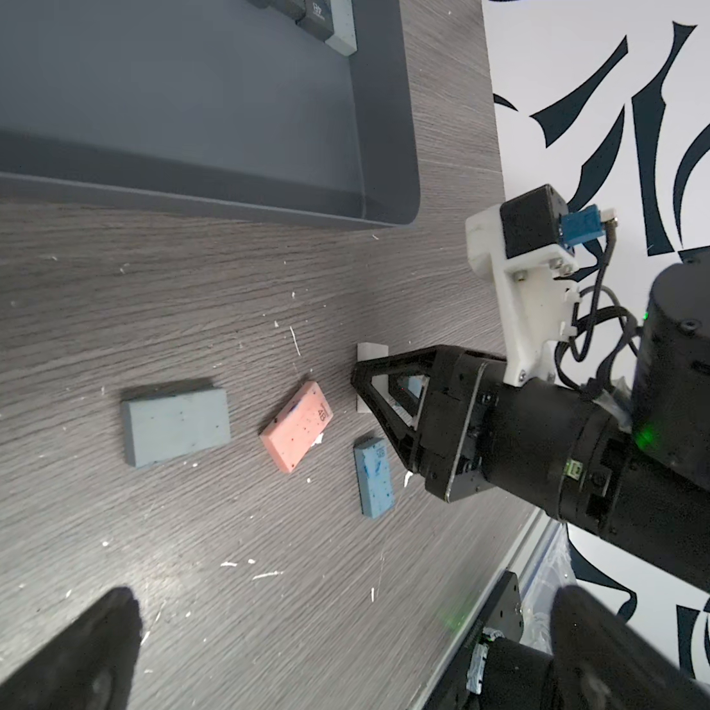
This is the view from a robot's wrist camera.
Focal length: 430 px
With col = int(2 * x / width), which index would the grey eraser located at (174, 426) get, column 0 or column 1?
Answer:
column 0
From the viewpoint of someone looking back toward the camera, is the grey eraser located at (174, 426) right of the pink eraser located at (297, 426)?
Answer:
yes
